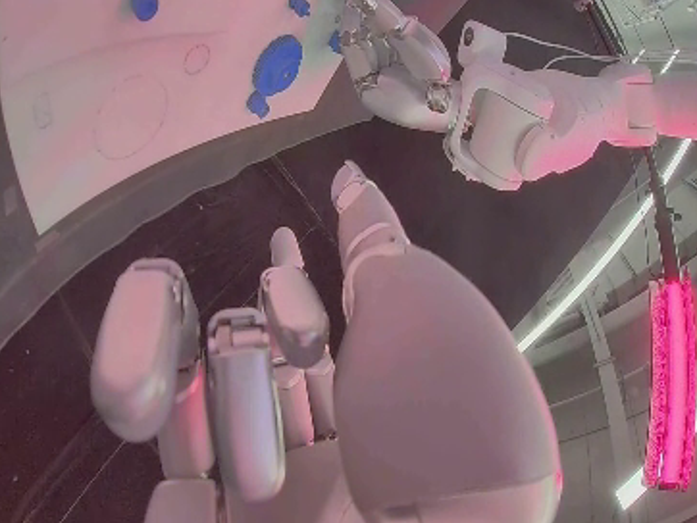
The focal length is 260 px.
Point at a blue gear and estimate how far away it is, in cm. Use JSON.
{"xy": [276, 68], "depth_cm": 22.4}
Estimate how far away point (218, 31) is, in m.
0.14
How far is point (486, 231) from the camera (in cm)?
103.1
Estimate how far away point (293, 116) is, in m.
0.37
